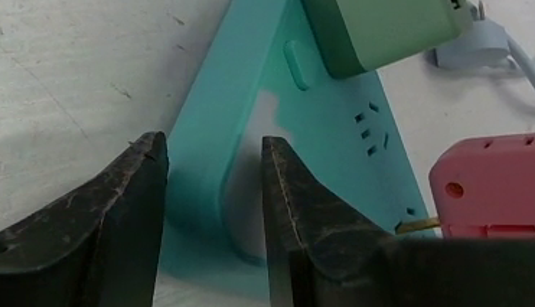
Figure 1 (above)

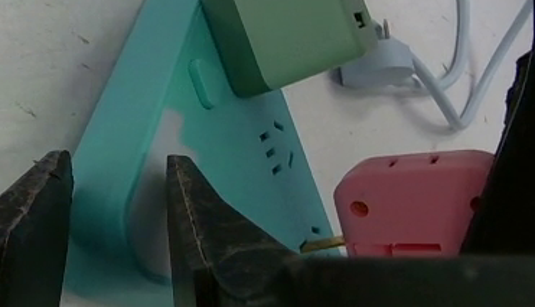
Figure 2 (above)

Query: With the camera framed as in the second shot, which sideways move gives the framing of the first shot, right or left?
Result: left
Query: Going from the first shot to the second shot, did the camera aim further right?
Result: yes
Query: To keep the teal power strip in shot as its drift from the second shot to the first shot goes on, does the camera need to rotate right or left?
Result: right
